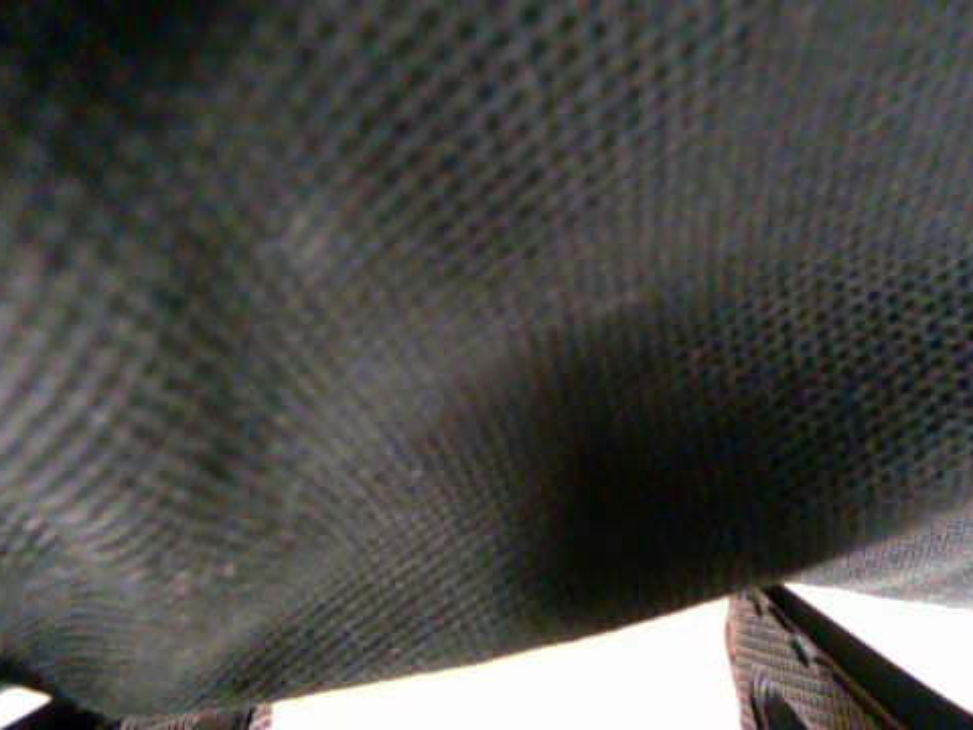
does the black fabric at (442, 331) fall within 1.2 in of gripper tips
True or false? false
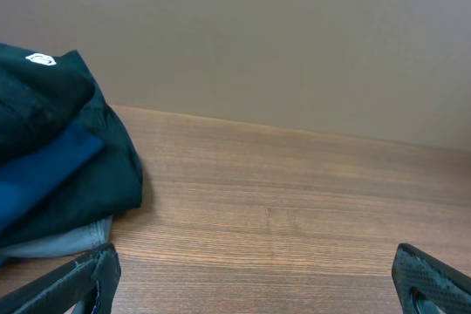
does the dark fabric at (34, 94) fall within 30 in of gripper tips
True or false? true
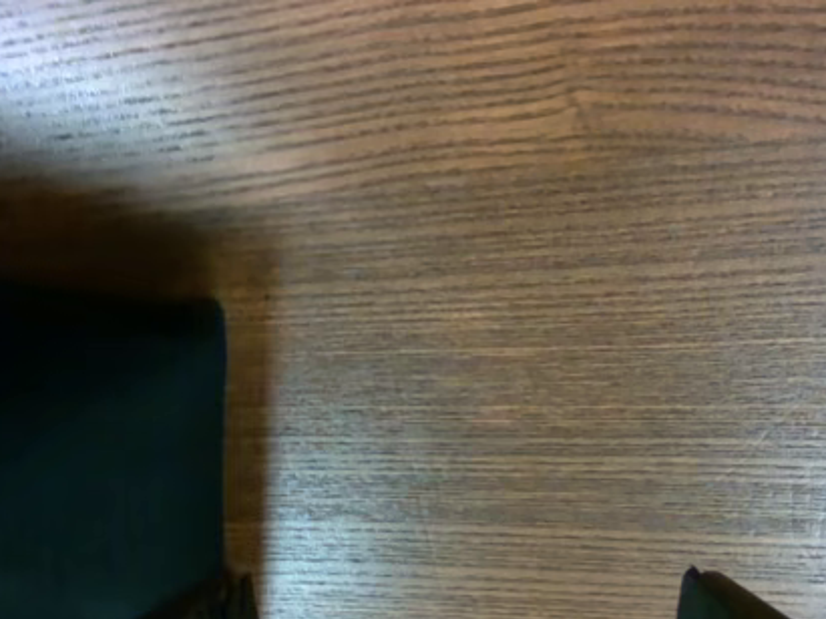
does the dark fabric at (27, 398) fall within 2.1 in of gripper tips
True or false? false
